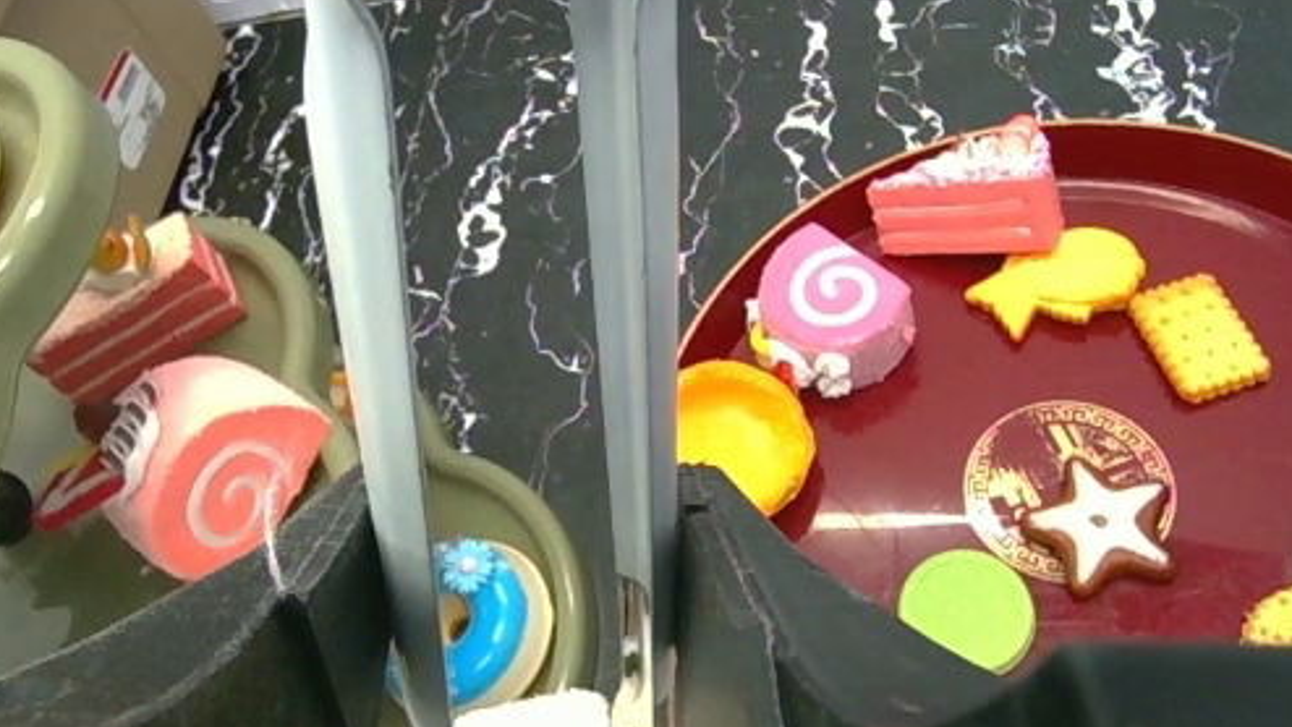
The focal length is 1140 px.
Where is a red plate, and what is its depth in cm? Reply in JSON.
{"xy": [948, 440], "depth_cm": 42.5}
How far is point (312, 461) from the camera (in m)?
0.327
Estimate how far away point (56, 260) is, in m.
0.244
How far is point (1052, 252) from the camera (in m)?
0.432
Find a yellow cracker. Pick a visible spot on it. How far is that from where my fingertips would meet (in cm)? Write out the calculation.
Where the fingertips would meet: at (533, 489), depth ≈ 14.9 cm
Yellow cracker: at (1212, 356), depth ≈ 40.2 cm
Ahead = object depth − fingertip depth = 40.2 − 14.9 = 25.3 cm
Right of the fingertips ≈ 22.8 cm
Down from the fingertips ≈ -1.7 cm
Total distance = √(ahead² + right² + down²) = √(25.3² + 22.8² + (-1.7)²) = 34.1 cm
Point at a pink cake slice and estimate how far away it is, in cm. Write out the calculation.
Position in the image: (971, 200)
Edges: (875, 220), (1054, 178)
Apparent span = √((1054 − 875)² + (220 − 178)²) = 184 px
Actual span ≈ 7.1 cm
Distance = focal length × actual span / apparent span = 1140 × 7.1 / 184 = 44.0 cm
